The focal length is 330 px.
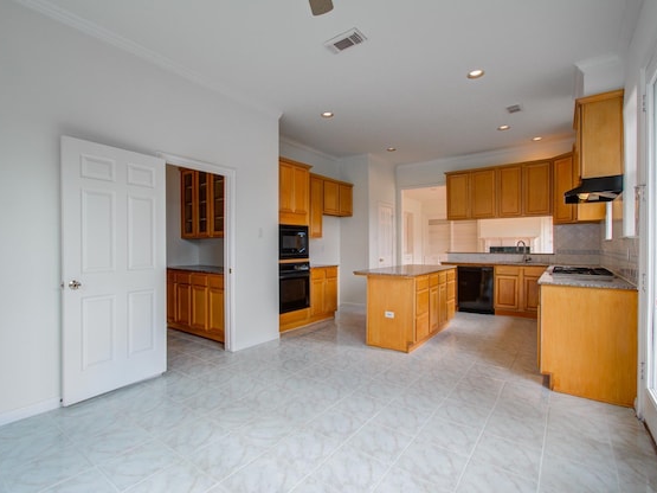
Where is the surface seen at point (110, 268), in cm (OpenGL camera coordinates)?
(-179, -18, -270)

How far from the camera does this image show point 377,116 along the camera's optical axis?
14.5ft

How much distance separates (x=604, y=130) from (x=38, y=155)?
4457 mm

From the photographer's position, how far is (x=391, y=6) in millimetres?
2412

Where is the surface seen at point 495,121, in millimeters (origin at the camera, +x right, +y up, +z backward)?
(2313, 1735, -4636)

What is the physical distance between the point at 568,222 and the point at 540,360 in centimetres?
333

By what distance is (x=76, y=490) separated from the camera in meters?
1.62

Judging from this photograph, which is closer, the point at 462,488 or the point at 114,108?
the point at 462,488

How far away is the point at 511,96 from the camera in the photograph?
3.88 m

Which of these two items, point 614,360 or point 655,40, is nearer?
point 655,40

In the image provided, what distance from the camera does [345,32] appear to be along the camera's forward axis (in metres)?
2.70

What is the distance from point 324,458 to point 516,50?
3.56 metres

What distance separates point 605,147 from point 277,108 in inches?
134

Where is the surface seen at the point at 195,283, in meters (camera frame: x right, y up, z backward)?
(-1.75, -0.49, -4.34)

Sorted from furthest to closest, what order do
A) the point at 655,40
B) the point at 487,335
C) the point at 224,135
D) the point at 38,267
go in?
the point at 487,335 → the point at 224,135 → the point at 38,267 → the point at 655,40

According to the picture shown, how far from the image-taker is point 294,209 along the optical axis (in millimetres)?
4915

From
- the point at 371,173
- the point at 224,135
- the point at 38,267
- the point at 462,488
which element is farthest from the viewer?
the point at 371,173

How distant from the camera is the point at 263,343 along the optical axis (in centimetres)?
410

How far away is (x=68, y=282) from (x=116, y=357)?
73 centimetres

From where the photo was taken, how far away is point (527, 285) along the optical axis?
552 centimetres

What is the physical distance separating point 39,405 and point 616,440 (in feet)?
12.7

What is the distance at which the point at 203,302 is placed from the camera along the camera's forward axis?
4.24 m

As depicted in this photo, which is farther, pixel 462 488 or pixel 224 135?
pixel 224 135
